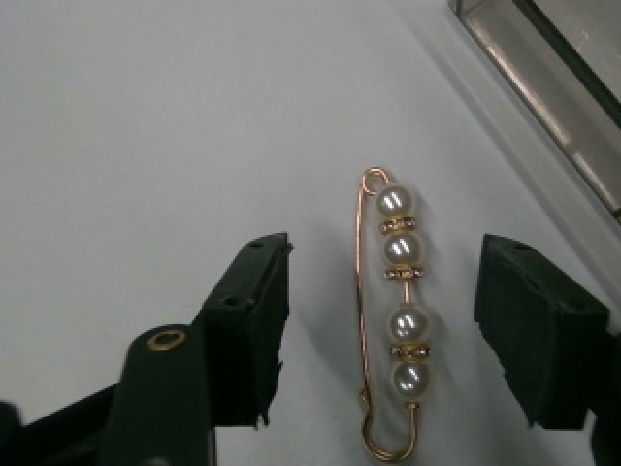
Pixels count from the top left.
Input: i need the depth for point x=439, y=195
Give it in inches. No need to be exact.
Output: about 5 in
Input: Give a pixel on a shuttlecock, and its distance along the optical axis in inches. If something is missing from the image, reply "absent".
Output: absent
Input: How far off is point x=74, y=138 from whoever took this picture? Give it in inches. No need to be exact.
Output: about 6 in
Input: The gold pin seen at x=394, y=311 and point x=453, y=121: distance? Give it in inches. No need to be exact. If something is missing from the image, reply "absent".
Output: about 2 in
